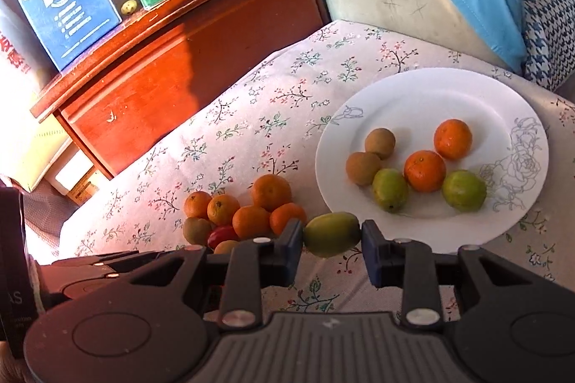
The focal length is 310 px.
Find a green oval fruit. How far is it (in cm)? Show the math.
Pixel: (328, 235)
Opposite edges: (326, 214), (336, 254)
Size in the image = √((336 − 326)² + (254 − 214)²) = 41 px
Physical size ≈ 1.9 cm
Depth = focal length × physical size / size in the image = 310 × 1.9 / 41 = 14.4 cm
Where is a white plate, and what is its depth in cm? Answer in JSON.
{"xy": [408, 102], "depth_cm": 30.5}
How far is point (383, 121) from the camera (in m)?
0.299
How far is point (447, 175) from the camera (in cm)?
23.4
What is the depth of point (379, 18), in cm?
41.8
